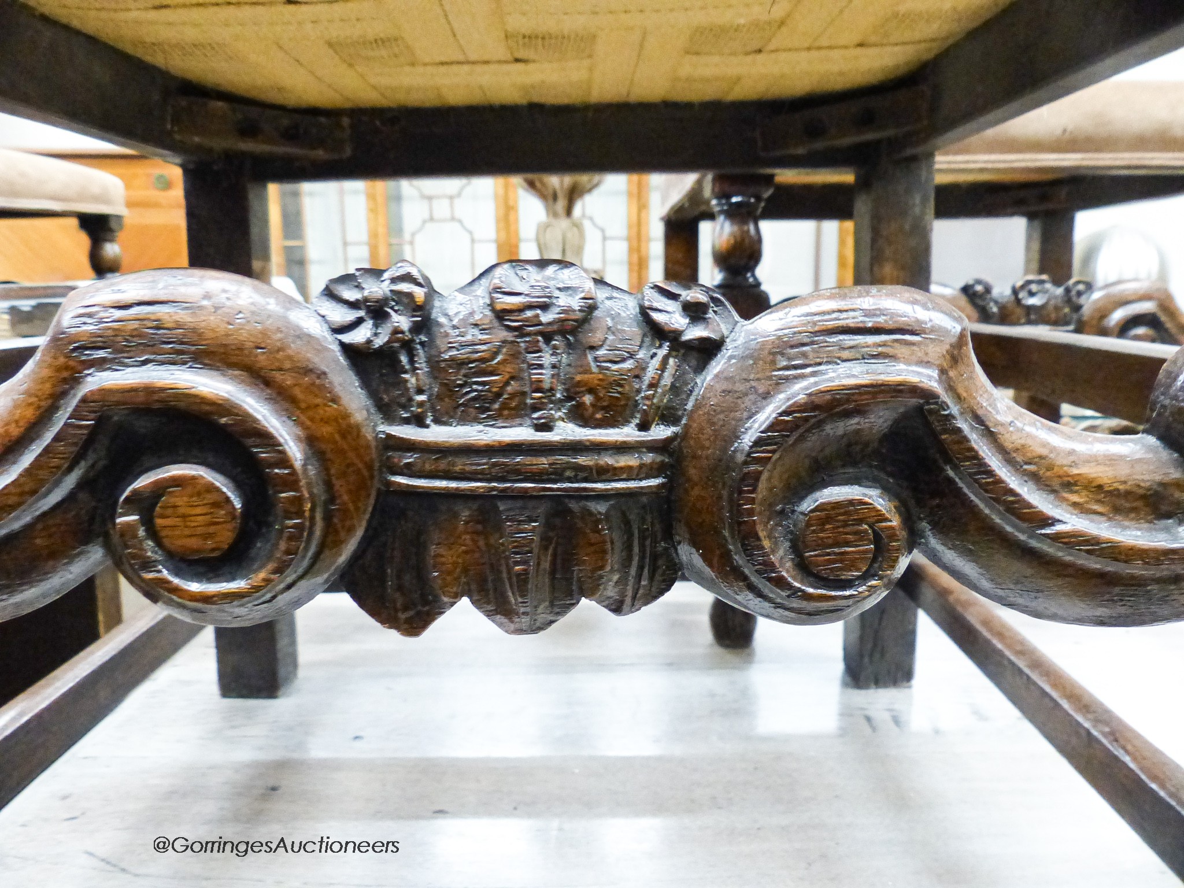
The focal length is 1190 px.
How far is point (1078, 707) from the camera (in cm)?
51.3
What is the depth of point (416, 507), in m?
0.39
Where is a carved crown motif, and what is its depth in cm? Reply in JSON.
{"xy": [526, 344], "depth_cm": 38.2}
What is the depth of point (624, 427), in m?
0.39
